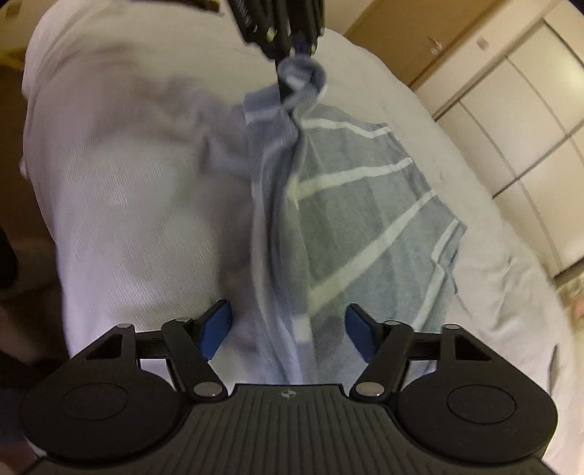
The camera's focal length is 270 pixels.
Query: How much distance separates the camera from pixel (x=490, y=105)?
Result: 59.3 inches
Query: i need the depth for pixel (x=399, y=56)
Result: 70.9 inches
Query: What's nearer the camera in this picture, pixel (x=521, y=263) or pixel (x=463, y=94)?
Result: Pixel (x=521, y=263)
Query: pixel (x=182, y=32) or pixel (x=214, y=29) nearer to camera
Result: Pixel (x=182, y=32)
